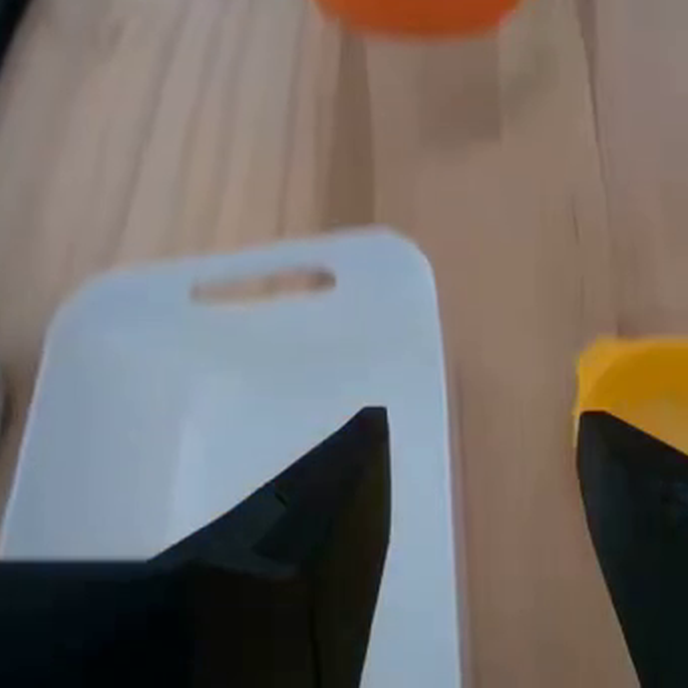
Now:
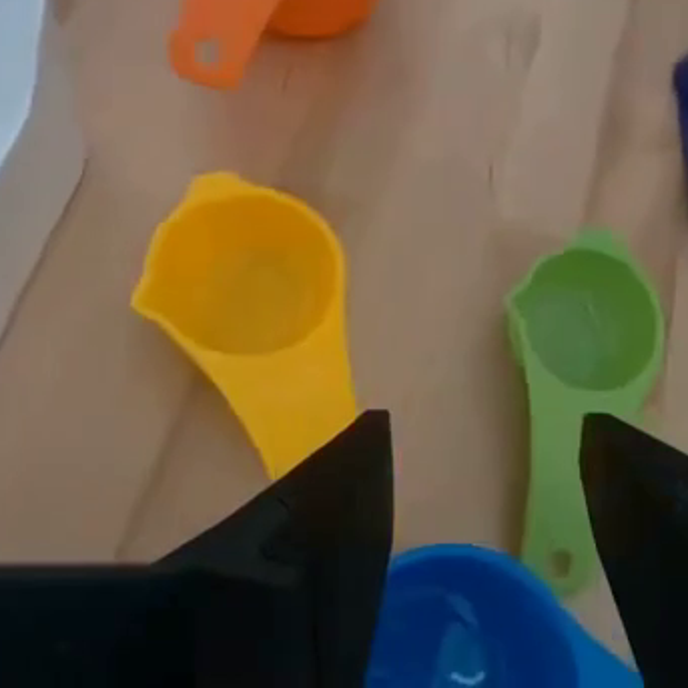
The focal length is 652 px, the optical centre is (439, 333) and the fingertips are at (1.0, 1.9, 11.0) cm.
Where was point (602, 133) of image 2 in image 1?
out of view
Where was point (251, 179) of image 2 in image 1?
[623, 334]
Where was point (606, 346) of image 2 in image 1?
out of view
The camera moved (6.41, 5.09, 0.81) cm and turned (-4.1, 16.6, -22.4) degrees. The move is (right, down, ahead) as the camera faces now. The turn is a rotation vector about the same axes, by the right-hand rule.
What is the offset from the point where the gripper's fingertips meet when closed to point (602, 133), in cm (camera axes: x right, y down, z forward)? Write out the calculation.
In image 1: out of view, so can't triangulate
Depth ≈ 32.2 cm
Right of the camera = (x - centre x) · depth / focal length = (602 - 439) · 32.2 / 652 = 8.1 cm
Down from the camera = (y - centre y) · depth / focal length = (133 - 333) · 32.2 / 652 = -9.9 cm
From the fingertips = (right, down, depth) - fingertips = (8.1, -9.9, 32.2) - (1.0, 1.9, 11.0) = (7.1, -11.8, 21.2) cm
Is that point where the fingertips would close? no
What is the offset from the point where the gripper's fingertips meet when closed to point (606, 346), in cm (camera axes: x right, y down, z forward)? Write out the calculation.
In image 1: out of view, so can't triangulate
Depth ≈ 26.1 cm
Right of the camera = (x - centre x) · depth / focal length = (606 - 439) · 26.1 / 652 = 6.7 cm
Down from the camera = (y - centre y) · depth / focal length = (346 - 333) · 26.1 / 652 = 0.5 cm
From the fingertips = (right, down, depth) - fingertips = (6.7, 0.5, 26.1) - (1.0, 1.9, 11.0) = (5.7, -1.4, 15.1) cm
Is that point where the fingertips would close? no
